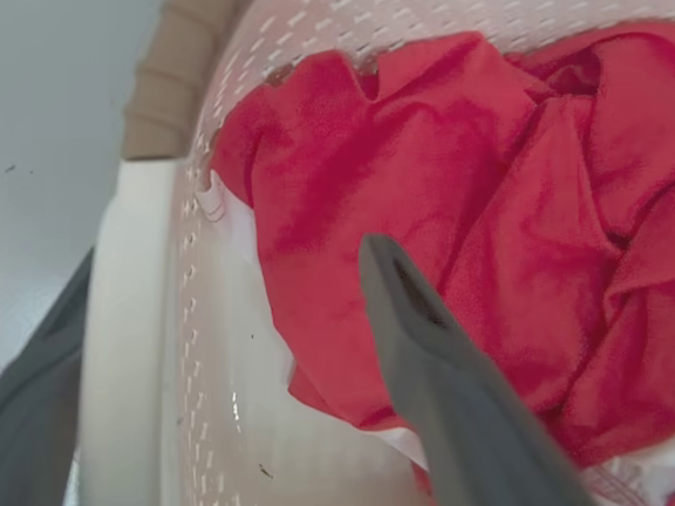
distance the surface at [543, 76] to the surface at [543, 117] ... 19 mm.
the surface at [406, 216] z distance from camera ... 209 mm.
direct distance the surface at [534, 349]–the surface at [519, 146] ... 70 mm.
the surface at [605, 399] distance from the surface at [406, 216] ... 87 mm.
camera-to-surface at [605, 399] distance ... 207 mm.
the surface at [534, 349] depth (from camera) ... 212 mm.
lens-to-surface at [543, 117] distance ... 202 mm.
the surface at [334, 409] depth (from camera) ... 230 mm.
